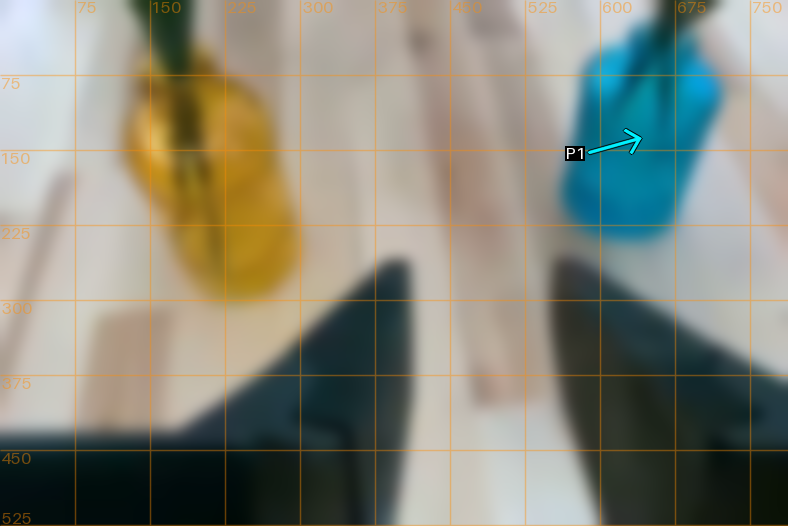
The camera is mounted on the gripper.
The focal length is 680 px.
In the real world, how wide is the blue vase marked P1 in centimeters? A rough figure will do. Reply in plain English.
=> roughly 6 centimetres
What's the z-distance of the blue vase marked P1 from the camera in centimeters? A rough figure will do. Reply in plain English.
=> About 31 centimetres.
